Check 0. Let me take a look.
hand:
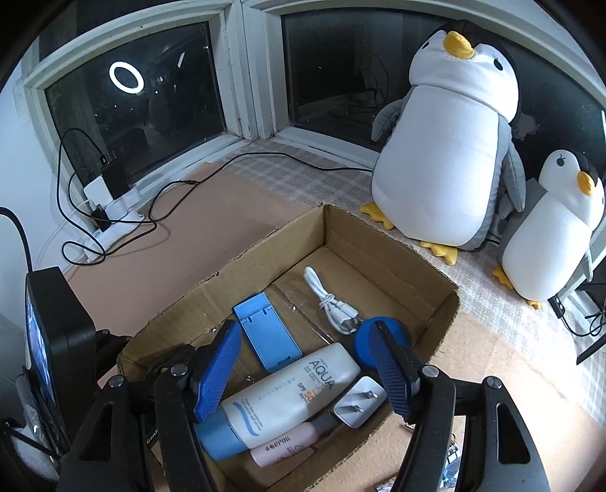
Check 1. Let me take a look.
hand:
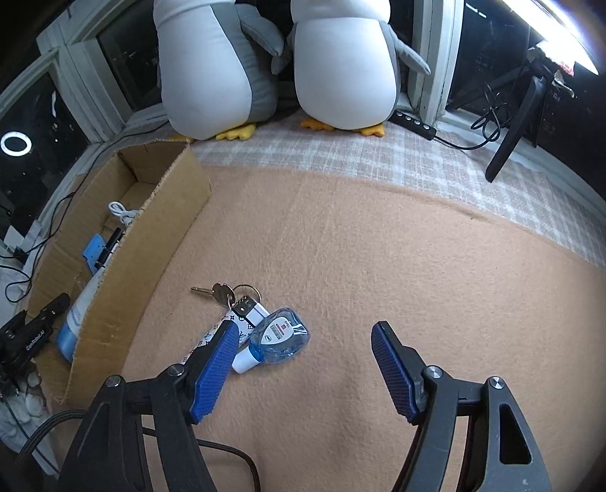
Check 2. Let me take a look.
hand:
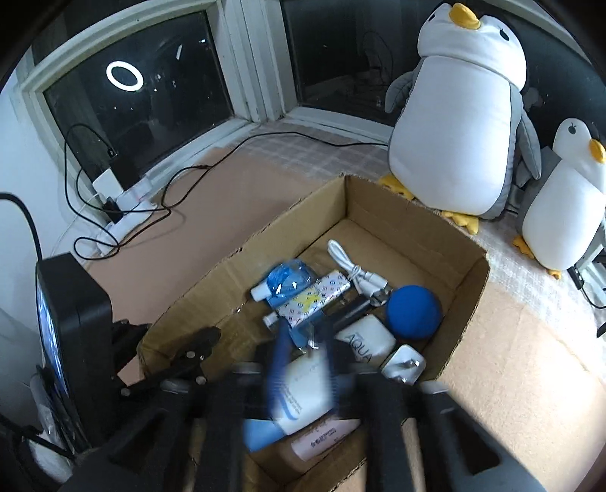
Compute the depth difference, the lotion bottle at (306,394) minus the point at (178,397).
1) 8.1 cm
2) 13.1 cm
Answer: 1)
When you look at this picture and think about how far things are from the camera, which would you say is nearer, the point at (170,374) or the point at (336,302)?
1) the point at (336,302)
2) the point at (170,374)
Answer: 2)
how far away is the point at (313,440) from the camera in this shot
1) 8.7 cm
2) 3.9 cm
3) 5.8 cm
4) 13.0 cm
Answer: 4)
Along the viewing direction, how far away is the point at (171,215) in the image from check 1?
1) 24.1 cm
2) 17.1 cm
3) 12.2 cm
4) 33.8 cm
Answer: 2)
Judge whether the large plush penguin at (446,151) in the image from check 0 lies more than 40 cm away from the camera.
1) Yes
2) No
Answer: 2)
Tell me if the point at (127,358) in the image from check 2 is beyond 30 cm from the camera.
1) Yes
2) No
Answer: 2)
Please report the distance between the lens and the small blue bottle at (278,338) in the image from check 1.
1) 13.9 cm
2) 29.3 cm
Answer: 1)
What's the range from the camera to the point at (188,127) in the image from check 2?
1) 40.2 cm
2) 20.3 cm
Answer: 1)
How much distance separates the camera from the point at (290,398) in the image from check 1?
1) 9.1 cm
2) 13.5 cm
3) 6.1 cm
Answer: 2)
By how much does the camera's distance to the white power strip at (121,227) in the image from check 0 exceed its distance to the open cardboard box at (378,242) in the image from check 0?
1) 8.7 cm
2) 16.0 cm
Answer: 1)
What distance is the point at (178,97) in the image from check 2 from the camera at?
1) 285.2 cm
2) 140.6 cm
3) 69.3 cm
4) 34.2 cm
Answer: 4)
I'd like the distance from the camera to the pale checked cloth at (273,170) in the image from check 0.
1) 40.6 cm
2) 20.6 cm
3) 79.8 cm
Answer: 1)
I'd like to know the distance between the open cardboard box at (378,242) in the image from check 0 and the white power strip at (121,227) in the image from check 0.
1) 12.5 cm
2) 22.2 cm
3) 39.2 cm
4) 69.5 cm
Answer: 3)
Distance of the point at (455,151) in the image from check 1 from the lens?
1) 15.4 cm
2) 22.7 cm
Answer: 2)
